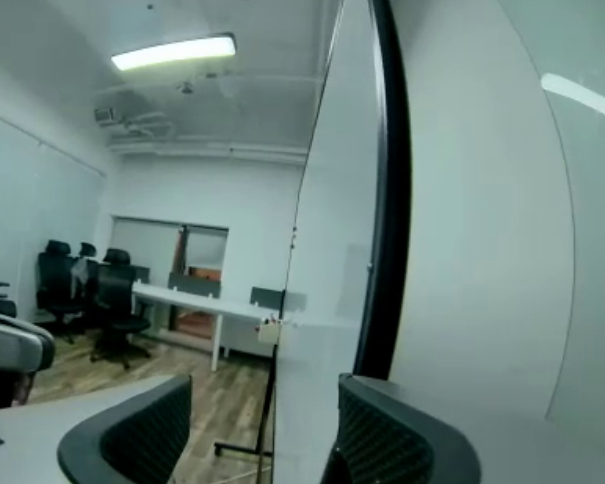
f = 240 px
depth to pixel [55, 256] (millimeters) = 1906
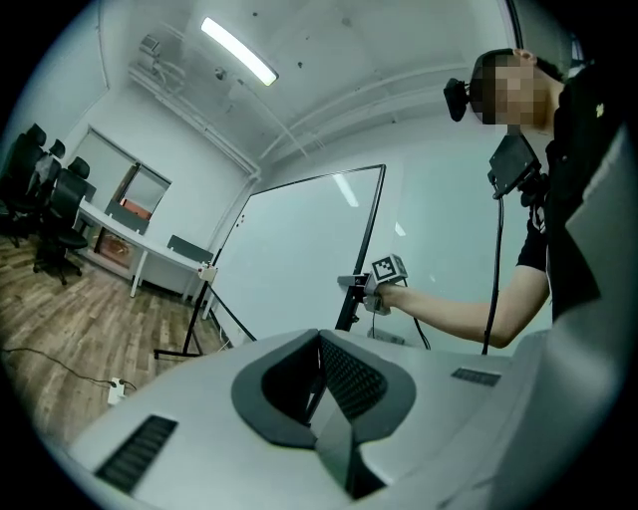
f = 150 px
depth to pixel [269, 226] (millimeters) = 825
